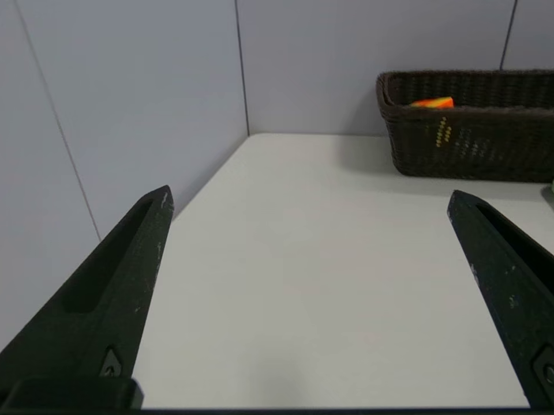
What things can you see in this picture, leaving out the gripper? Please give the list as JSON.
["white tabletop", "dark woven basket", "orange and yellow object in the basket", "pale wall panels"]
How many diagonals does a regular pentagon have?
Five diagonals
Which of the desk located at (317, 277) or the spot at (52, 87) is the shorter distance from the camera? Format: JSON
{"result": "spot at (52, 87)"}
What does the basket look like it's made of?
Dark woven wicker or rattan
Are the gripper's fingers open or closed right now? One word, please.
Open
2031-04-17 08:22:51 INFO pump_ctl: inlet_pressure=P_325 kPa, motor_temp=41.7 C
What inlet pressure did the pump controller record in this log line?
The recorded inlet pressure was P_325 kPa.
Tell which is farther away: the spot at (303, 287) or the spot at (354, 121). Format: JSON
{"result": "spot at (354, 121)"}
